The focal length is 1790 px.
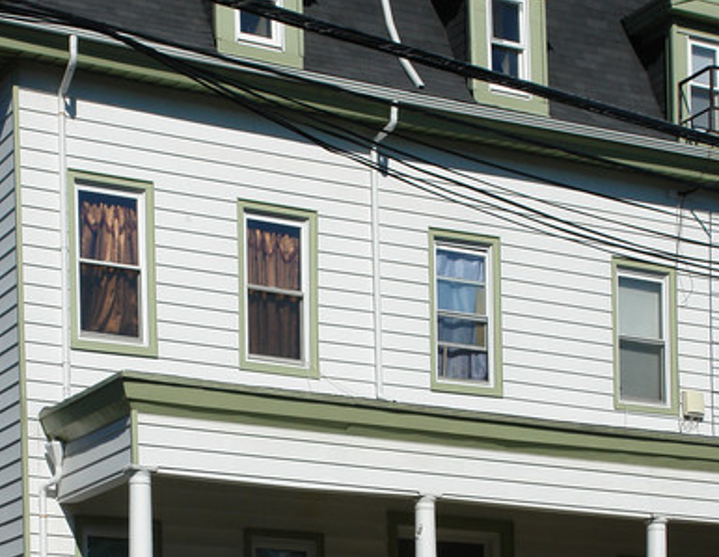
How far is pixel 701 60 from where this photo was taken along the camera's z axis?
22791 mm

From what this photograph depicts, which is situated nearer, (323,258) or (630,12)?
(323,258)

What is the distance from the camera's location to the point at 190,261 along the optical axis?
727 inches

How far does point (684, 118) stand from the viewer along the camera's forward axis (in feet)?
73.2

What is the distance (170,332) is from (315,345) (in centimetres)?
166

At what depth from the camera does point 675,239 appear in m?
21.6

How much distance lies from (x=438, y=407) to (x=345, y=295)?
2.01 m

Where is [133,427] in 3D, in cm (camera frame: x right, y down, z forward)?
(-200, 131, 1568)

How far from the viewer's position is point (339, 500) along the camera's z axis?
61.6 feet

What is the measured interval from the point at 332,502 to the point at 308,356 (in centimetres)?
156

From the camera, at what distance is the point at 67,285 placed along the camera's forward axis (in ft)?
57.8

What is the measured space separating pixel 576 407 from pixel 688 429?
1.59 meters

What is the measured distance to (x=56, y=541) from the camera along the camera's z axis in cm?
1707

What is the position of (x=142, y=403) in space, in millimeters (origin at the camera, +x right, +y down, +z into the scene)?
(-1917, 1100, 15724)

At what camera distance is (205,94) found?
18.8 m

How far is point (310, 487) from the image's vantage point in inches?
653

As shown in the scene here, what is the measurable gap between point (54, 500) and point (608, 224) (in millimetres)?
7680

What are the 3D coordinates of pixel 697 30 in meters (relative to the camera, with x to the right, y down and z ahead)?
(4.24, -3.10, 22.80)

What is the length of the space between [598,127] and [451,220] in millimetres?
2405

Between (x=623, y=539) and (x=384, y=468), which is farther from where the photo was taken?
(x=623, y=539)
